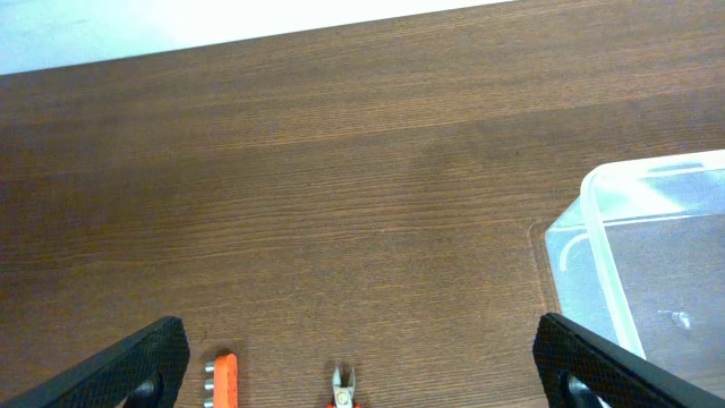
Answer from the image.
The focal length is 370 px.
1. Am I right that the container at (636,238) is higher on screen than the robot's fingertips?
yes
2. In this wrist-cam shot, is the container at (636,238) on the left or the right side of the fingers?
right
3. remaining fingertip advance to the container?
approximately 18.5 cm
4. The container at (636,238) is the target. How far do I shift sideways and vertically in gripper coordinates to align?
right by 22.3 cm, then down by 8.3 cm
